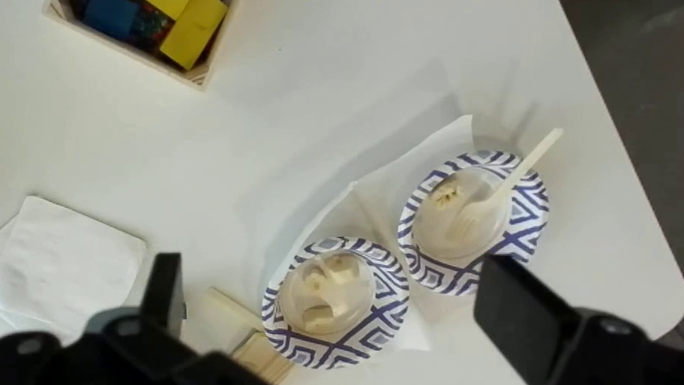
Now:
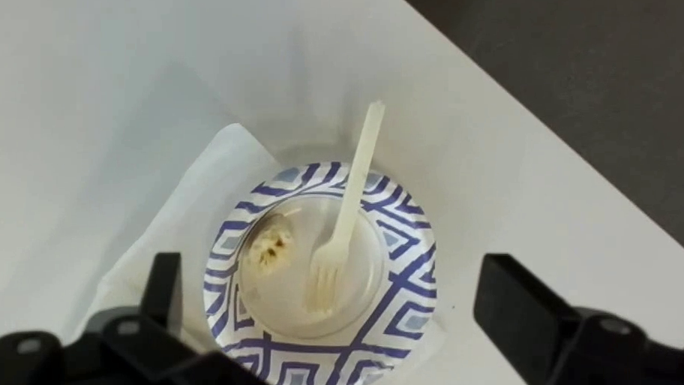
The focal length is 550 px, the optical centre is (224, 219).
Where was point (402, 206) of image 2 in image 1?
[538, 193]
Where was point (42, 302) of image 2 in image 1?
[295, 184]
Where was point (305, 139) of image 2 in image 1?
[492, 132]
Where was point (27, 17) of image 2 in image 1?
[364, 4]
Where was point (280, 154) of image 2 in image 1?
[475, 137]
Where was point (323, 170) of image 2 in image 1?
[504, 157]
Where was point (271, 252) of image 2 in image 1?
[447, 197]
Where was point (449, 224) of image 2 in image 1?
[551, 212]
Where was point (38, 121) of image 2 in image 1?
[342, 71]
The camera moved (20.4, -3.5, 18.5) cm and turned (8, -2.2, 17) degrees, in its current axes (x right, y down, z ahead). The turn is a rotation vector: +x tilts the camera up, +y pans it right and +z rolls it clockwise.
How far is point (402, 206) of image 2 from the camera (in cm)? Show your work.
Match in image 1: (538, 193)
Lens distortion: small
Corrected for the turn = (538, 193) rotated by (-8, 2.2, -17) degrees = (553, 174)
Shift in x = 553 - 402 = 151 px
Pixels from centre = 553 - 224 = 329 px
Depth = (focal length × move right - pixels from centre × move ahead) / shift = (550 × 20.4 - 329 × 18.5) / 151 = (11220 - 6086.5) / 151 = 5133.5 / 151 = 34.0 cm
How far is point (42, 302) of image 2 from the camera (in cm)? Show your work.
Match in image 1: (295, 184)
Lens distortion: small
Corrected for the turn = (295, 184) rotated by (-8, 2.2, -17) degrees = (314, 237)
Shift in x = 314 - 42 = 272 px
Pixels from centre = 314 - 224 = 90 px
Depth = (focal length × move right - pixels from centre × move ahead) / shift = (550 × 20.4 - 90 × 18.5) / 272 = (11220 - 1665) / 272 = 9555 / 272 = 35.1 cm
